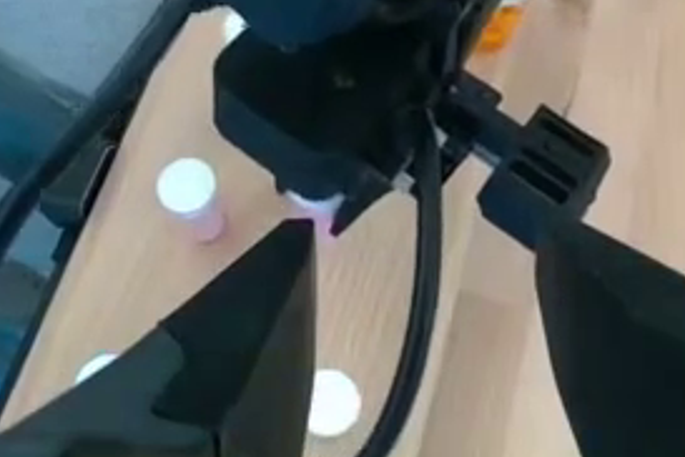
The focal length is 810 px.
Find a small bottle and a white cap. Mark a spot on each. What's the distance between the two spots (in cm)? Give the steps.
Small bottle: at (186, 184), depth: about 37.5 cm
White cap: at (337, 395), depth: about 39.6 cm
Offset across the image: about 12.5 cm
Depth offset = 39.6 - 37.5 = 2.1 cm
Straight-line distance = sqrt(offset across the image^2 + depth offset^2) = sqrt(12.5^2 + 2.1^2) = 12.7 cm
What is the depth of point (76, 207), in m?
0.427
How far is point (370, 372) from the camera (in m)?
0.403
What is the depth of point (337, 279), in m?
0.421
